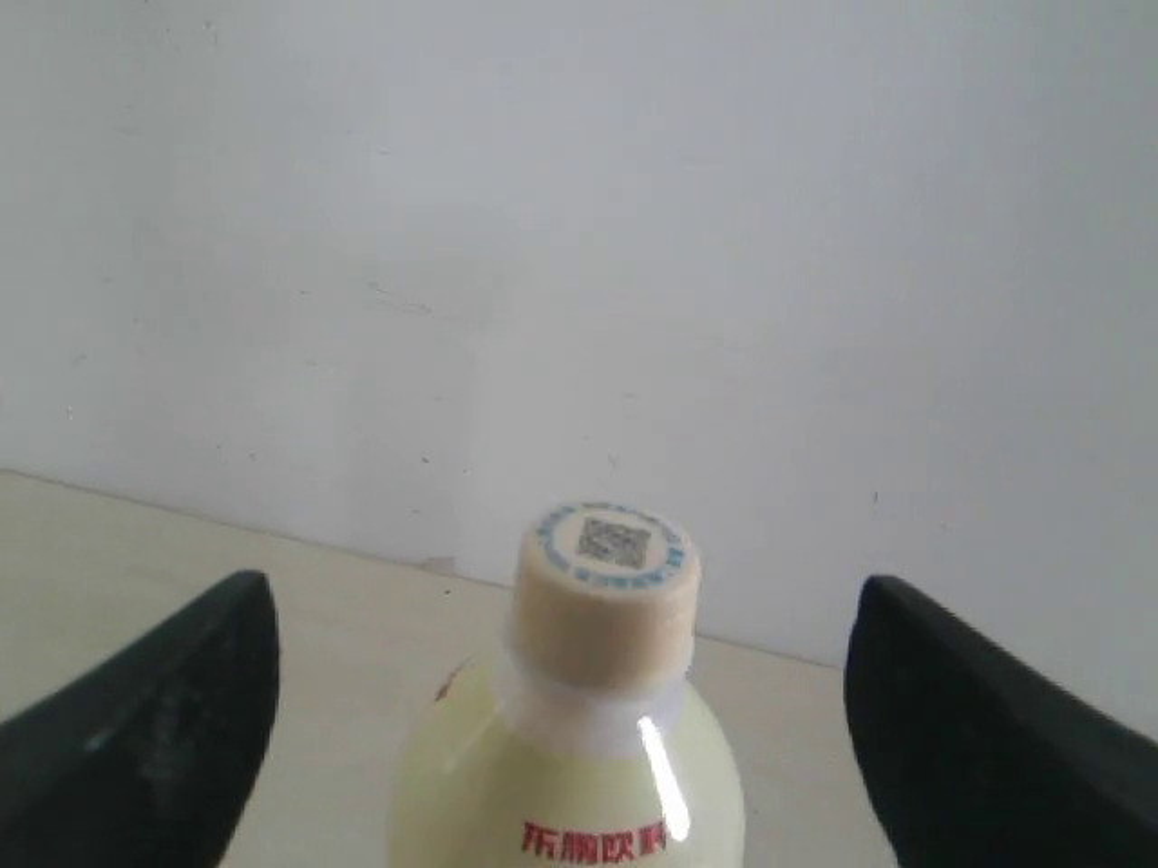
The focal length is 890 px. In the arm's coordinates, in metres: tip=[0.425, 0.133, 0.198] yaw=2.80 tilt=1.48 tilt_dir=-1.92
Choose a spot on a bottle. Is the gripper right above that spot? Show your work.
Bottle: pixel (579, 780)
Where the gripper would land: (547, 815)
Error right in the image ~ 0.005 m
Error up in the image ~ 0.005 m
Image right, in the arm's axes = (cos(yaw), sin(yaw)) = (cos(2.80), sin(2.80)) = (-0.942, 0.335)
Image up, in the arm's axes = (-sin(yaw), cos(yaw)) = (-0.335, -0.942)
Move = error right * image right + error up * image up = 0.005 * (-0.942, 0.335) + 0.005 * (-0.335, -0.942) = (-0.006, -0.003) m
New position = tip + move = (0.425, 0.133) + (-0.006, -0.003) = (0.419, 0.130) m
Length of the move = sqrt((-0.006)**2 + (-0.003)**2) = 0.007 m
Lined up (within 0.02 m)? 0.007 < 0.02, so yes
